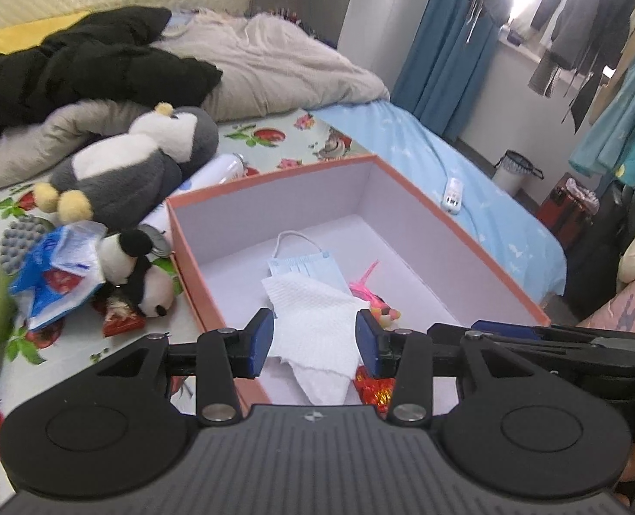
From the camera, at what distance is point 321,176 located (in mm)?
435

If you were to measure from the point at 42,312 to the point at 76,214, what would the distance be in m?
0.125

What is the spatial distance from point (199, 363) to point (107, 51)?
654 millimetres

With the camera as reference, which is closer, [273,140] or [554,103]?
[273,140]

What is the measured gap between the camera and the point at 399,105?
2.371 m

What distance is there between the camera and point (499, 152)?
80.21 inches

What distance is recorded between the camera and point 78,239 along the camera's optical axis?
27.1cm

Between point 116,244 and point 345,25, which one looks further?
point 345,25

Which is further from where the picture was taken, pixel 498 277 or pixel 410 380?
pixel 498 277

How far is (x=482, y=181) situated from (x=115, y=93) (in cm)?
88.2

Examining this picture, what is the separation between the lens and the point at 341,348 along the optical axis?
0.325 m

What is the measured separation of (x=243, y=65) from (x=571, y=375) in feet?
2.652

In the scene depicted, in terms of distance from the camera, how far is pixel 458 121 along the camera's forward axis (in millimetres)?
2119

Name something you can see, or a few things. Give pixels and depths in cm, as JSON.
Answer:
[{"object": "grey penguin plush", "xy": [143, 165], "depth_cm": 37.9}, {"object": "blue plastic packet", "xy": [52, 272], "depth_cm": 26.5}, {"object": "red shiny wrapper", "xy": [374, 391], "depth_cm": 32.7}, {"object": "white tissue", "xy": [316, 320], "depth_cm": 35.0}, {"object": "grey blanket", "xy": [281, 65], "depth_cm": 79.0}, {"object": "orange box", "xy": [186, 251], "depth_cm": 28.5}]

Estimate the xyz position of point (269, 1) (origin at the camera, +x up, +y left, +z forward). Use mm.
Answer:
(1624, 306, 1571)

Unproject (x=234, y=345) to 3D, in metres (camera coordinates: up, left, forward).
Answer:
(-0.029, 0.027, 0.102)

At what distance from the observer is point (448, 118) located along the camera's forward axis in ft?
6.985

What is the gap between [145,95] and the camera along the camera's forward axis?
0.478 m
